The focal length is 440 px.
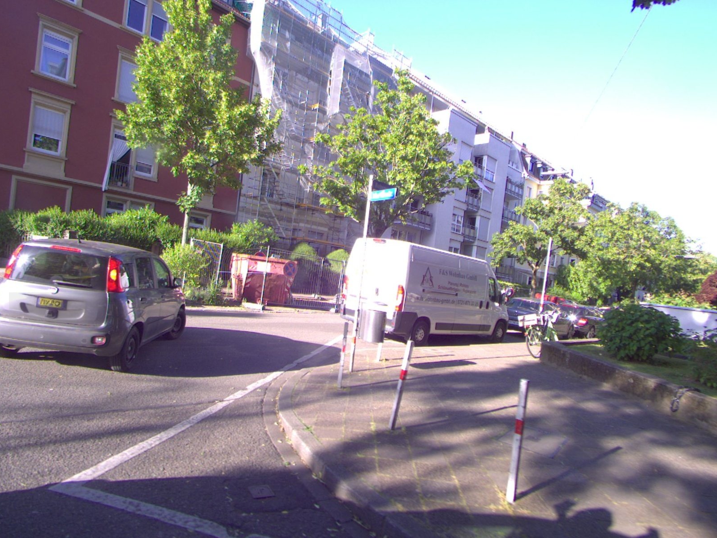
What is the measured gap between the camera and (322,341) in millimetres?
10002

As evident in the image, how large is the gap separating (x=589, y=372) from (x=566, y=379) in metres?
0.43

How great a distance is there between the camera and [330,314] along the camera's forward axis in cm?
1663

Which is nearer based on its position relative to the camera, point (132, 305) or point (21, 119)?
point (132, 305)

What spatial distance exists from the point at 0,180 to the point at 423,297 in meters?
18.6

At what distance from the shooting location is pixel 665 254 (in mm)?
54256

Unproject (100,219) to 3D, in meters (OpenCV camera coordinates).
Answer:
(-12.36, -2.30, 20.91)

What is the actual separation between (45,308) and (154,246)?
14402 mm

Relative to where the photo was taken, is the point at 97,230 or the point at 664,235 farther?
the point at 664,235

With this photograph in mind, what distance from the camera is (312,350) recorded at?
8899mm

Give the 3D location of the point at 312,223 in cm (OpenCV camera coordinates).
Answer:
(-306, -280, 2888)

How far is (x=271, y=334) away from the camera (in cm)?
1000

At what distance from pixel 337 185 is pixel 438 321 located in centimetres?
1359

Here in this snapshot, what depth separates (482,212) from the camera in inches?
1655

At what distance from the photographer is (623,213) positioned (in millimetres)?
48372

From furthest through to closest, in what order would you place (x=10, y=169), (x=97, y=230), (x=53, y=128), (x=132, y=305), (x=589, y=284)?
1. (x=589, y=284)
2. (x=53, y=128)
3. (x=10, y=169)
4. (x=97, y=230)
5. (x=132, y=305)

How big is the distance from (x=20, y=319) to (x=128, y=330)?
111 centimetres

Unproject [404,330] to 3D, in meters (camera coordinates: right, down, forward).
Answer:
(1.10, 1.40, 10.49)

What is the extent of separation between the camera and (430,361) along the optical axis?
8.78 metres

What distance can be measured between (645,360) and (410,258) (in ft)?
17.7

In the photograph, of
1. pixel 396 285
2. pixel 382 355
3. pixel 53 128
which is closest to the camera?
pixel 382 355

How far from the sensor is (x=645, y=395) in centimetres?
694

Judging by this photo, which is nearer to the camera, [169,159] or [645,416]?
[645,416]
